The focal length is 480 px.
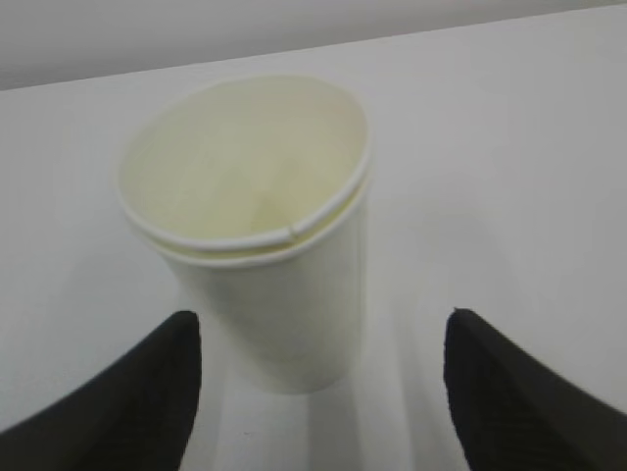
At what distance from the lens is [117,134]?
31.2 centimetres

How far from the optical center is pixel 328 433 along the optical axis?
0.525ft

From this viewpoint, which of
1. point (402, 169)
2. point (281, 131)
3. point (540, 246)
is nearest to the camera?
point (281, 131)

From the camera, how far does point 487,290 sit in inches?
7.60

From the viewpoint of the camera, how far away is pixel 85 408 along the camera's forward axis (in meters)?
0.075

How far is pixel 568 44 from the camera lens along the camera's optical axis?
12.96 inches

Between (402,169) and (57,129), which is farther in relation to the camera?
(57,129)

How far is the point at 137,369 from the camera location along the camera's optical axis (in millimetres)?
87

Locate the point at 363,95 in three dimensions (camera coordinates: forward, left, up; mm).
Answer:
(313, -33, 80)

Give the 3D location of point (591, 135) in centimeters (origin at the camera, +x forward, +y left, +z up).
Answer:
(25.5, -14.5, 4.4)

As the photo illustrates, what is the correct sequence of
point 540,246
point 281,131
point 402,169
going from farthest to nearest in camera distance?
point 402,169 → point 540,246 → point 281,131

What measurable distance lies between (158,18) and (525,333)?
1.146 feet

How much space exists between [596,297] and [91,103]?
1.087 feet

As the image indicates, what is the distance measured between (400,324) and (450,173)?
0.312 feet

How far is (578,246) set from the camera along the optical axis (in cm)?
20.3

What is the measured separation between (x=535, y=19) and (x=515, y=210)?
216 millimetres

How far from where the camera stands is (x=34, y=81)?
16.48 inches

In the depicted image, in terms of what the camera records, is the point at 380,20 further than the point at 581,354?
Yes

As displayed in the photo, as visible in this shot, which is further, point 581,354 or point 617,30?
point 617,30

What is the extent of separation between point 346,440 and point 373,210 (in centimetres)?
10.9

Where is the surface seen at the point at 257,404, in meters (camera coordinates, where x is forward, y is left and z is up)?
(0.169, 0.020, -0.065)

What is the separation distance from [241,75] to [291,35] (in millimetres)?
73

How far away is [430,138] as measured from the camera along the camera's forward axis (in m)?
0.270
